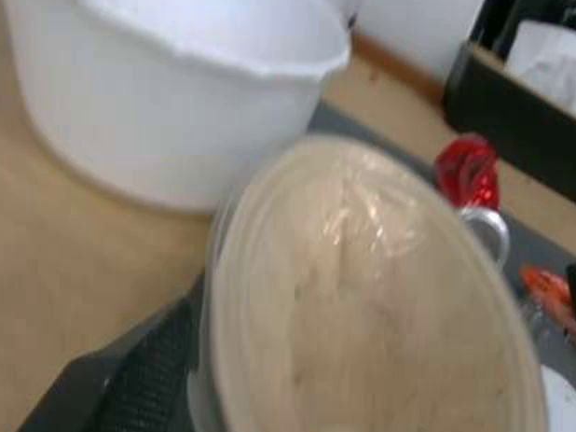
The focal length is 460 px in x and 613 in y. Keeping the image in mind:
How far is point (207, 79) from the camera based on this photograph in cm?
24.5

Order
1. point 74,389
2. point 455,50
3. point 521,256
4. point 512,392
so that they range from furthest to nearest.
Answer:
1. point 455,50
2. point 521,256
3. point 512,392
4. point 74,389

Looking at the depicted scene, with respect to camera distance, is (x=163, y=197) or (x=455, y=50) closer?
(x=163, y=197)

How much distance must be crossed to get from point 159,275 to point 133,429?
185 millimetres

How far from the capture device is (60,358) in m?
0.222

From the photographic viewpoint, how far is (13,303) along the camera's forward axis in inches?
9.20

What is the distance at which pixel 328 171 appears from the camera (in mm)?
275

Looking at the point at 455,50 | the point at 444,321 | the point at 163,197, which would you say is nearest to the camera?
the point at 444,321

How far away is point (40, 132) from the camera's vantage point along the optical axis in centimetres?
31.6

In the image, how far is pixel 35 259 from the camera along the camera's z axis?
0.254 meters

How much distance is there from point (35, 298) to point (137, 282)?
4.9 cm

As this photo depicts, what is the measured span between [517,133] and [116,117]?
0.508 m

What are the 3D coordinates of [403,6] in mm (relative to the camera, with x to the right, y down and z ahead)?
(166, -224, 649)

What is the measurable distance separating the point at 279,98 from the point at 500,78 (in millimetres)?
412

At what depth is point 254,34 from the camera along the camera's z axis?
417 mm

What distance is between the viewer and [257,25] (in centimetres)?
41.7

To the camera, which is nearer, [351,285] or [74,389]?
[74,389]

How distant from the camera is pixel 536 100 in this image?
0.556m

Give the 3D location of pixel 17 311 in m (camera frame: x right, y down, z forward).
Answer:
(-0.130, 0.035, 0.232)

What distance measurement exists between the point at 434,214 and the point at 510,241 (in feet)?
0.721

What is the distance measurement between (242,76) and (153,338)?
0.537 ft

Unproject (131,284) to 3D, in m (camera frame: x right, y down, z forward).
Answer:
(-0.086, 0.029, 0.262)

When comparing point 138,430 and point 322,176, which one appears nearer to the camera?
point 138,430
